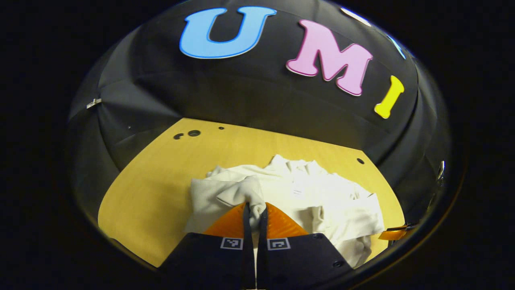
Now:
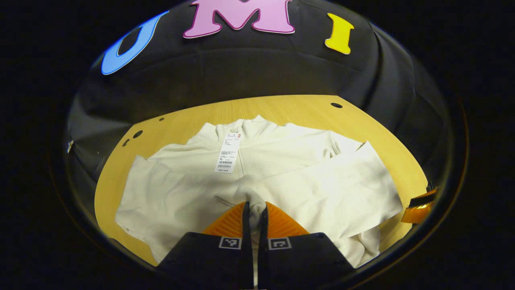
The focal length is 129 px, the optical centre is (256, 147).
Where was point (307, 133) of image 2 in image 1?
[345, 182]
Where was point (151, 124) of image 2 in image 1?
[209, 129]
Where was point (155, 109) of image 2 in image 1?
[216, 115]
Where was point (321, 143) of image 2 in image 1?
[350, 189]
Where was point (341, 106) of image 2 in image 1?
[363, 162]
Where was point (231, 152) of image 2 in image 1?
[300, 185]
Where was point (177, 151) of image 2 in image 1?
[258, 171]
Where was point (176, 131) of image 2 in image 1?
[244, 149]
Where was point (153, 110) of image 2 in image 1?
[213, 115]
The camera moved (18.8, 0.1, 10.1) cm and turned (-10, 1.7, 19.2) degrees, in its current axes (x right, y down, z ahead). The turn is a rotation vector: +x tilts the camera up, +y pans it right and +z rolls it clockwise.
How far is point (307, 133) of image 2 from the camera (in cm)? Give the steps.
Same point in image 1: (345, 182)
Lens distortion: too large to triangulate
Estimated depth ≈ 25.1 cm
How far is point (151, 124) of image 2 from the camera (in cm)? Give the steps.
Same point in image 1: (209, 129)
Lens distortion: too large to triangulate
Estimated depth ≈ 41.7 cm
